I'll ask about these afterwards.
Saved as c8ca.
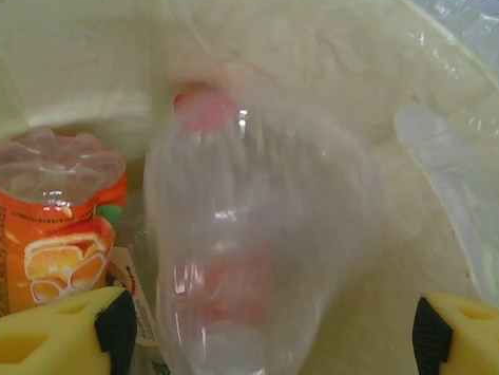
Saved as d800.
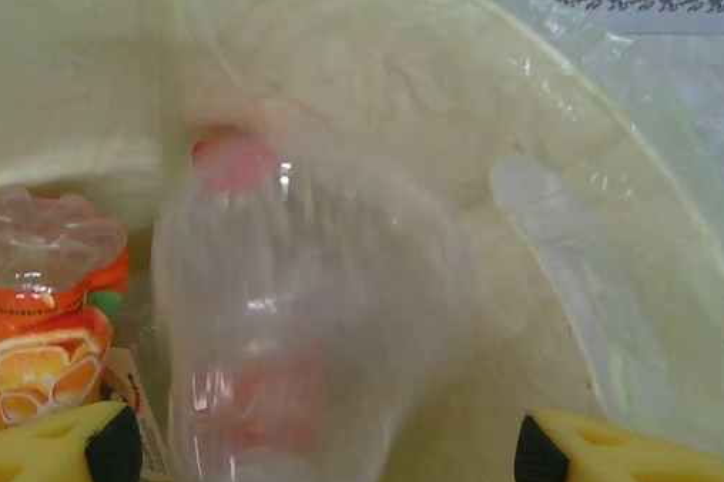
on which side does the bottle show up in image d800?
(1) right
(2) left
(2)
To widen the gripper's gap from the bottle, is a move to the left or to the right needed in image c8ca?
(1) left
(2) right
(2)
